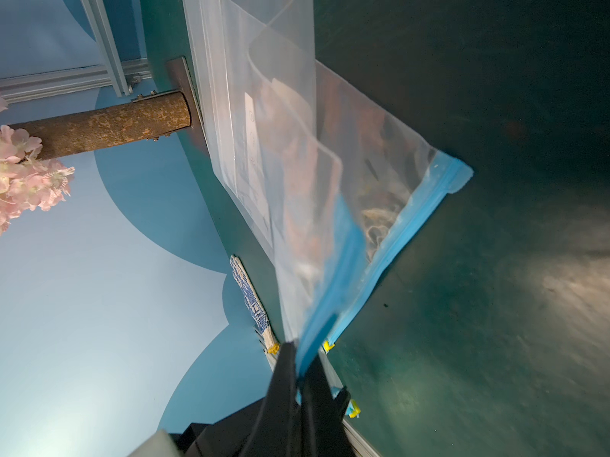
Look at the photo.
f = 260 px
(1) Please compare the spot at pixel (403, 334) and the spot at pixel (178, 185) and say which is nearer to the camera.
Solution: the spot at pixel (403, 334)
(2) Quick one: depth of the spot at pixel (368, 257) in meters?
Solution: 0.181 m
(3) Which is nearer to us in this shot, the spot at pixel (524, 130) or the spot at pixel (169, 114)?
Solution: the spot at pixel (524, 130)
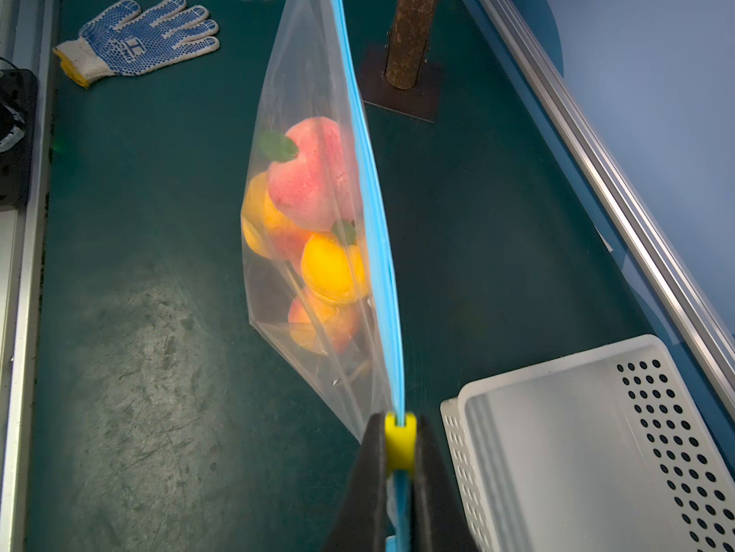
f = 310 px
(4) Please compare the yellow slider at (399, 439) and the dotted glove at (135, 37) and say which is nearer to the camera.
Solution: the yellow slider
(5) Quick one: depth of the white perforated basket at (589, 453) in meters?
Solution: 0.359 m
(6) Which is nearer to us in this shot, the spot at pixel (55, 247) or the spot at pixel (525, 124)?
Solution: the spot at pixel (55, 247)
